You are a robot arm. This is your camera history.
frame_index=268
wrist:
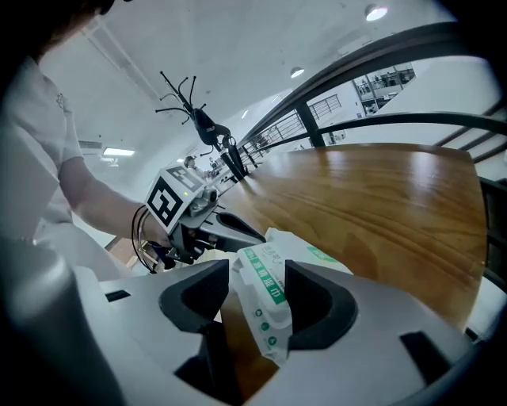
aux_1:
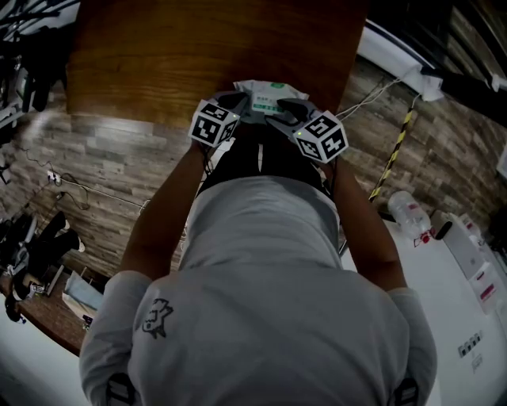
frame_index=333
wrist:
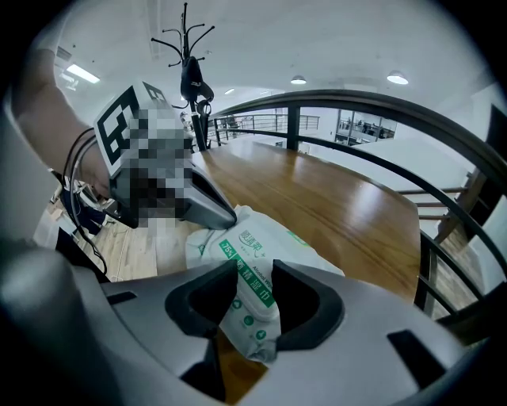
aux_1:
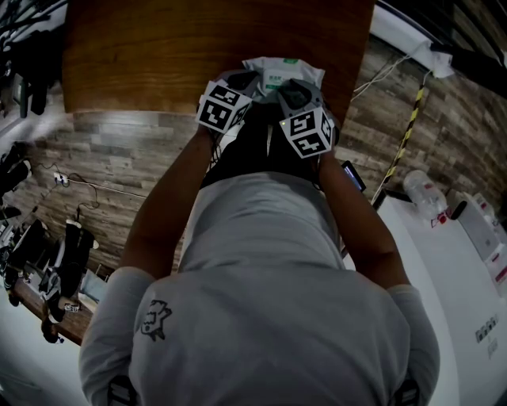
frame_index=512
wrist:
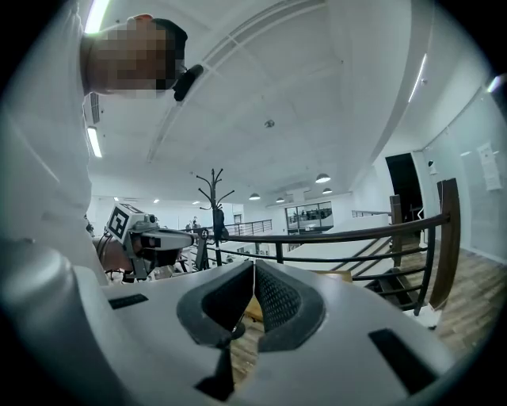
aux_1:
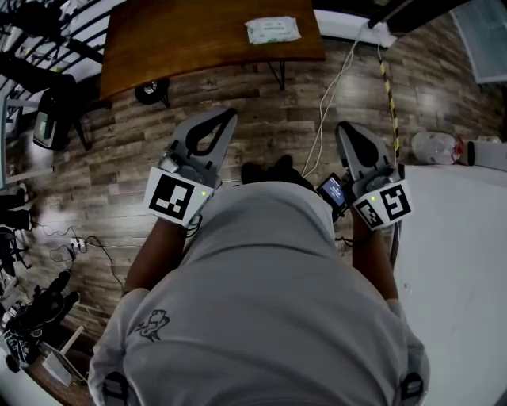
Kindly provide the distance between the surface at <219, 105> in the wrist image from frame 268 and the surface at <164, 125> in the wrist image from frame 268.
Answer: 2043 mm
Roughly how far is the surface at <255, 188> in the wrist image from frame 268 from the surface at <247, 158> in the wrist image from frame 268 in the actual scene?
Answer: Close to 1498 mm.
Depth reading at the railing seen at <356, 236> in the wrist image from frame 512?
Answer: Close to 737 mm.
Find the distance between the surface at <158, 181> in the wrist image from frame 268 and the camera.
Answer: The surface at <158, 181> in the wrist image from frame 268 sits about 133 mm away.
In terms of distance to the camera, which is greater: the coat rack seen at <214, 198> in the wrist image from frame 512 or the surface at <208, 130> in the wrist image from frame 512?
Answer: The surface at <208, 130> in the wrist image from frame 512 is deeper.
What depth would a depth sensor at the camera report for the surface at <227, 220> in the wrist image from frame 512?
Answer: About 5879 mm from the camera.
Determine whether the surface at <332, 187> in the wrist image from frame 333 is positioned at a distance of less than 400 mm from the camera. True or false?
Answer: True.
